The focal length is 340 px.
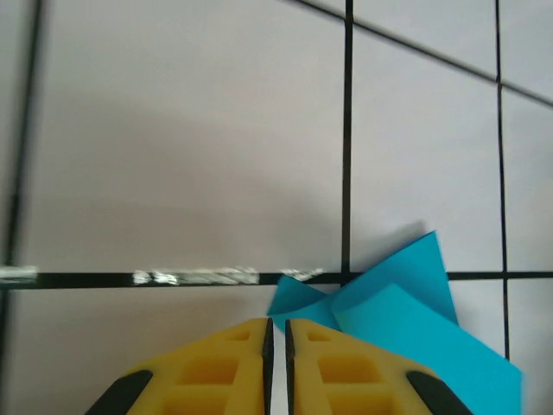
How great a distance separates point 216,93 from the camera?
0.107 m

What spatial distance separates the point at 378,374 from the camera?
6.5 cm

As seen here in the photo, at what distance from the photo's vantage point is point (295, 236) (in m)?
0.116

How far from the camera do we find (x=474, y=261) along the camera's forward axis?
0.158m

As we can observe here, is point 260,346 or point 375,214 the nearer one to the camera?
point 260,346

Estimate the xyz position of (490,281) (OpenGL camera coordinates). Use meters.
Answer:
(0.103, -0.034, -0.162)

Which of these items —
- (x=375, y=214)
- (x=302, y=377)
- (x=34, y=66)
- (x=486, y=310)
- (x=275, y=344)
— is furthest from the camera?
(x=486, y=310)

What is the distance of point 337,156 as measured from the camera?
12.6 centimetres

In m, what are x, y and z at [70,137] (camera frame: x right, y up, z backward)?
(-0.053, 0.019, -0.088)

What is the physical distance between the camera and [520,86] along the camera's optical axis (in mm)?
187

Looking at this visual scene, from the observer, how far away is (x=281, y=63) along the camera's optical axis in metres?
0.118

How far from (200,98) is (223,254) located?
0.158 feet

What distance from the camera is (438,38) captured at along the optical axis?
15.8 centimetres

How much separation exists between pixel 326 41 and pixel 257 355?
112 mm

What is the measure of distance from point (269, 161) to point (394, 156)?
0.188 ft

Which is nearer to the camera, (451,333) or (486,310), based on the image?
(451,333)

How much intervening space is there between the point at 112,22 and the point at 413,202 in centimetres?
12.4

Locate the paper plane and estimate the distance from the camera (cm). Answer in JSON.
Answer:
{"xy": [406, 312], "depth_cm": 12.8}
